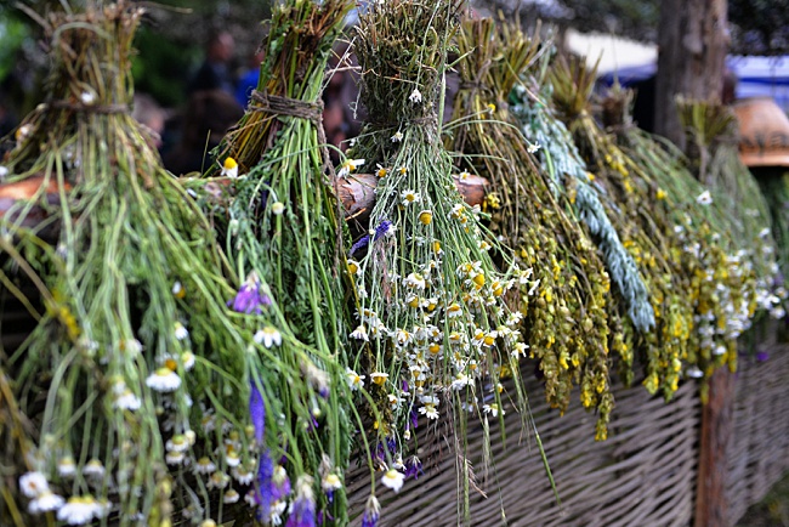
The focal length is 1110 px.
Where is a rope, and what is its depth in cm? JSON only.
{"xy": [287, 107], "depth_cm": 92.8}
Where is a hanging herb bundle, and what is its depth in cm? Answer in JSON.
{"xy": [533, 219], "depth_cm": 113.8}
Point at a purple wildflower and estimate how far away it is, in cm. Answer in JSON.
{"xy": [265, 486], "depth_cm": 82.9}
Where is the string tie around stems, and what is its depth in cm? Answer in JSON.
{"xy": [89, 107], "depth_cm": 80.7}
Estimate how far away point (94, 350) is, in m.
0.75
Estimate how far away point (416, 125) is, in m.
1.05
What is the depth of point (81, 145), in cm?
80.8
